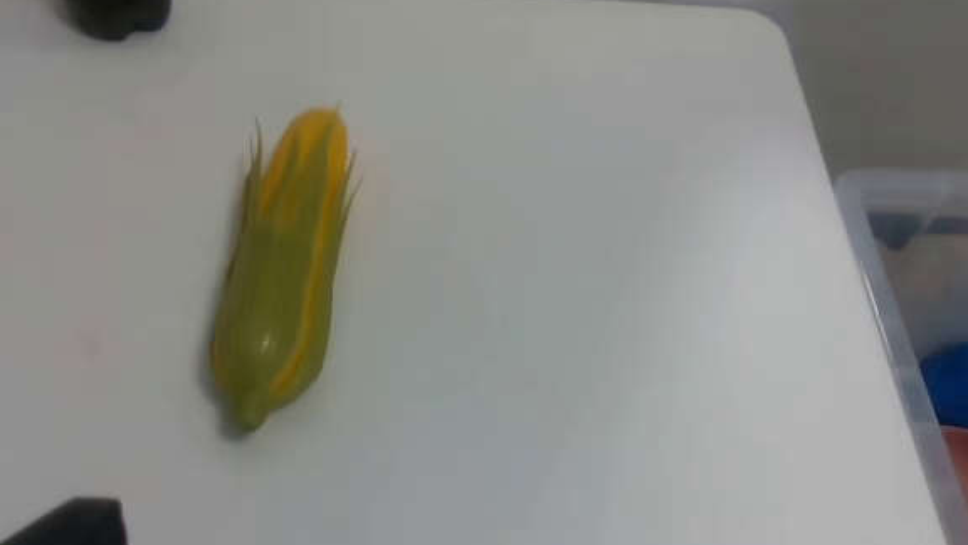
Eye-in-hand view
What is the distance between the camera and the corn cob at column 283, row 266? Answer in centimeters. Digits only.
46.0
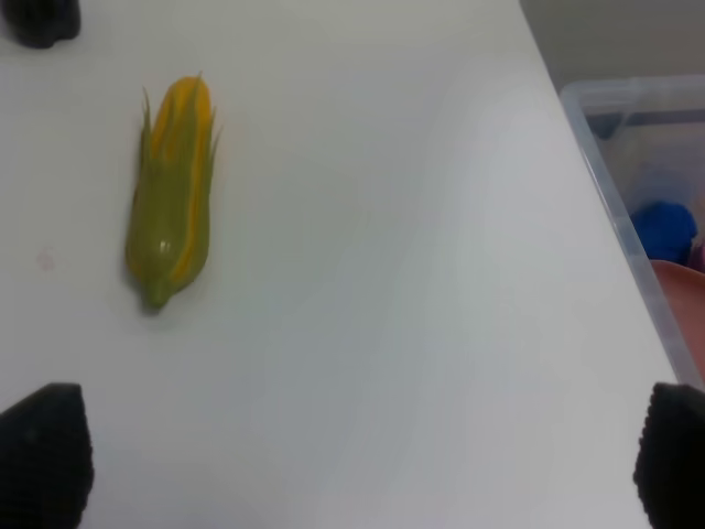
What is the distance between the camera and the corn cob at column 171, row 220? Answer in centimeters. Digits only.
41.4
